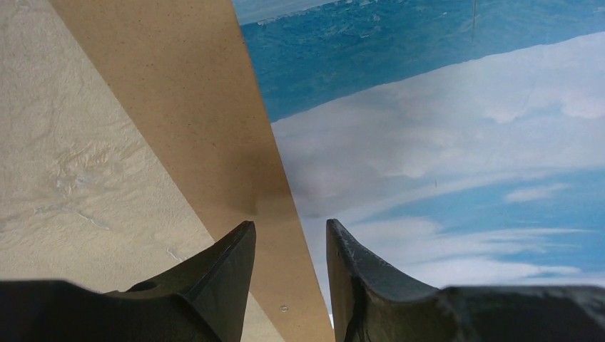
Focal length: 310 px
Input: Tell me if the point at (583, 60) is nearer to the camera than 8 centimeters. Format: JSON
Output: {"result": false}
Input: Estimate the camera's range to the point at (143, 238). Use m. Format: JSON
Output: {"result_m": 0.166}
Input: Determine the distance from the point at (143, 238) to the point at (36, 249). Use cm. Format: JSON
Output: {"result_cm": 5.9}
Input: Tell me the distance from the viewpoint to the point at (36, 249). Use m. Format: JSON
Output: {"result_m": 0.165}
